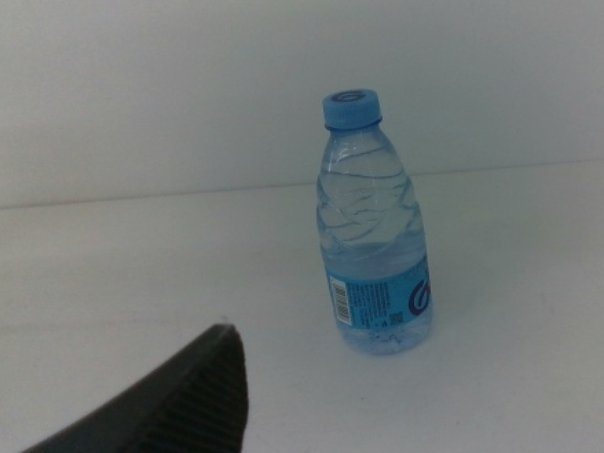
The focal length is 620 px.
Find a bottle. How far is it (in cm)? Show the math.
Position in the image: (372, 238)
Edge pixels: (351, 91), (388, 353)
Span in the image = √((388 − 351)² + (353 − 91)²) = 265 px
Physical span ≈ 16.0 cm
Distance = focal length × physical span ÷ span in the image = 620 × 16.0 ÷ 265 = 37.4 cm
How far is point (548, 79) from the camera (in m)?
0.601
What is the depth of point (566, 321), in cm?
40.5
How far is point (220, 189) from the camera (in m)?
0.675
